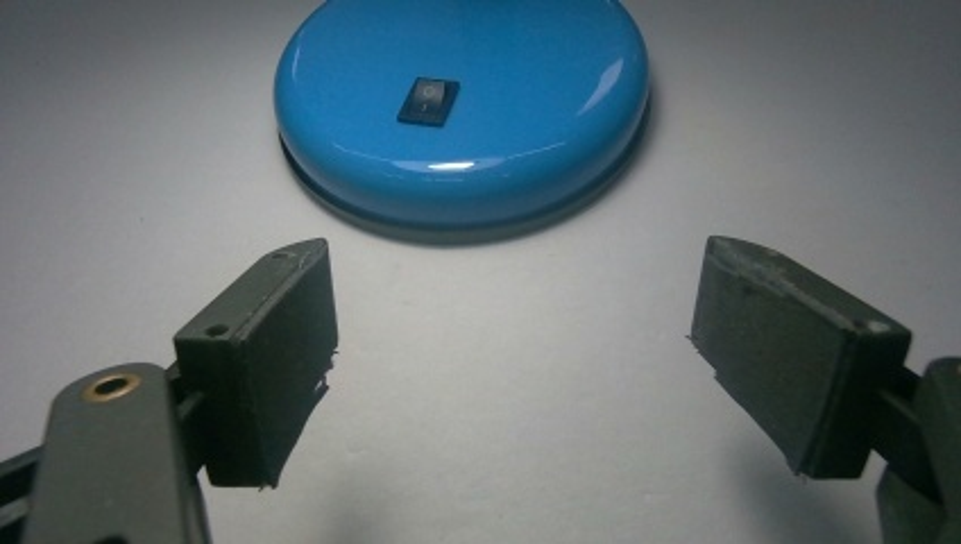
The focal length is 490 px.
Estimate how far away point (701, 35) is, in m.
0.21
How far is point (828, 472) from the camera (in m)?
0.07
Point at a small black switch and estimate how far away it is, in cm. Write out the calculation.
Position in the image: (424, 109)
Edges: (409, 94), (449, 111)
Size in the image = √((449 − 409)² + (111 − 94)²) = 43 px
True size ≈ 1.5 cm
Depth = focal length × true size ÷ size in the image = 490 × 1.5 ÷ 43 = 17.1 cm
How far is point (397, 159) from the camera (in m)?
0.15
